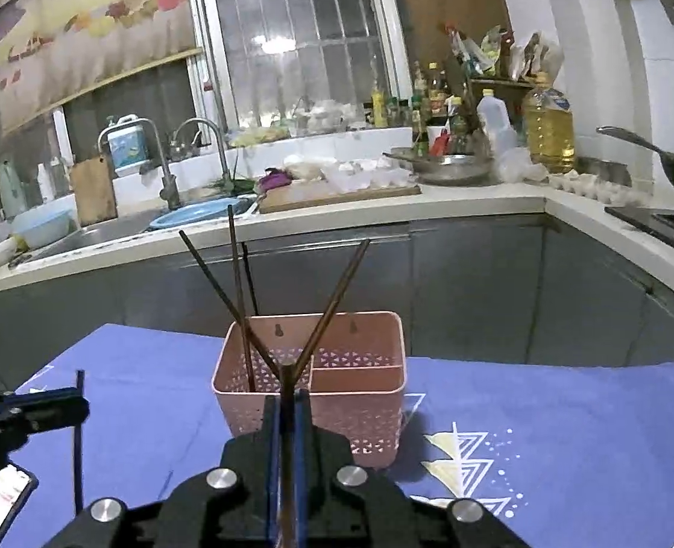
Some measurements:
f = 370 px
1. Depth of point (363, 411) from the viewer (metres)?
~0.285 m
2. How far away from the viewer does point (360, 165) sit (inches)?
~39.3 in
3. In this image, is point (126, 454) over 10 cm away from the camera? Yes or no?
yes
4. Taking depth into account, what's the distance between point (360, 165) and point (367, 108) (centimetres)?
~43.2 cm
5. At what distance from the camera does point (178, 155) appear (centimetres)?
~124.9 cm
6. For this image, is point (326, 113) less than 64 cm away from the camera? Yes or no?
no
